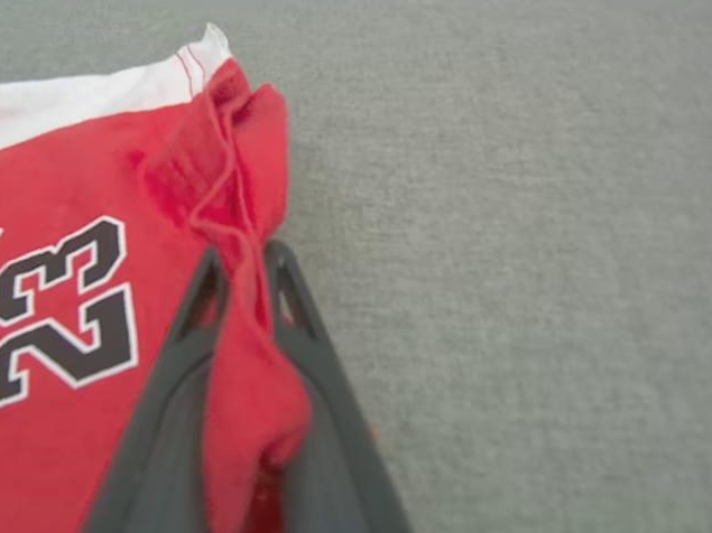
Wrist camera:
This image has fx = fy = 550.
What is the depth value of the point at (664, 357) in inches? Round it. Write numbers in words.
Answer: Six inches
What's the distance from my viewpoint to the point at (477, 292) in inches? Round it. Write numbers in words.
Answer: Six inches
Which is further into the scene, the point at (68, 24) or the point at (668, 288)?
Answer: The point at (68, 24)
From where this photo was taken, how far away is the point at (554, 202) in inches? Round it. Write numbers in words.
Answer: Seven inches
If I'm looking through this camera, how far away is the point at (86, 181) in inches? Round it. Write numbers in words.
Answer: Five inches
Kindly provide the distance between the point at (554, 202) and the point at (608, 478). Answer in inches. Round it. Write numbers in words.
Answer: Three inches
